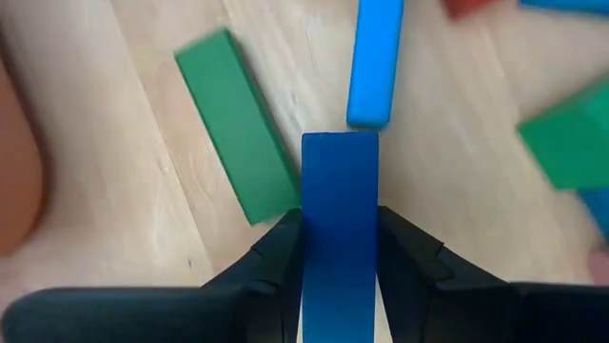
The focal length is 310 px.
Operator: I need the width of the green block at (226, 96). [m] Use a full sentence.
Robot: A grasp on the green block at (226, 96) requires a jaw opening of about 0.024 metres.
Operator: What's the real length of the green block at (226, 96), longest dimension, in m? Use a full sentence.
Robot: Tip to tip, the green block at (226, 96) measures about 0.072 metres.
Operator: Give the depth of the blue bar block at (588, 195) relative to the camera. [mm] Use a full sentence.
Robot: From the viewpoint of this photo, the blue bar block at (588, 195) is 112 millimetres away.
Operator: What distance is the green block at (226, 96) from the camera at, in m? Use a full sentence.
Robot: The green block at (226, 96) has a depth from the camera of 0.117 metres.
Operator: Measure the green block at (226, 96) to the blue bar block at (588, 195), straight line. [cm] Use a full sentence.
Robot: As the crow flies, the green block at (226, 96) to the blue bar block at (588, 195) is 13.9 centimetres.
